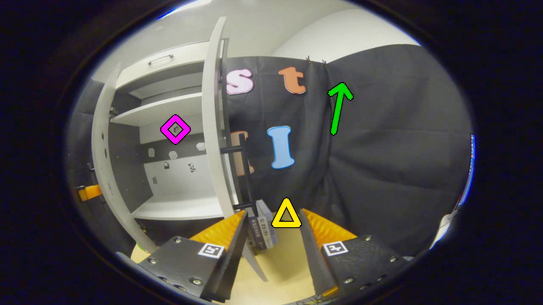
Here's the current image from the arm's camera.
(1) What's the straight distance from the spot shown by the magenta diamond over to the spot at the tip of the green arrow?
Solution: 33.0 centimeters
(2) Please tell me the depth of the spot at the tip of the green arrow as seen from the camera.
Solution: 22.4 centimeters
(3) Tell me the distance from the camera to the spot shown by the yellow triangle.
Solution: 27.4 centimeters
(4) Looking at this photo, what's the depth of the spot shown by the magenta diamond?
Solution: 17.5 centimeters
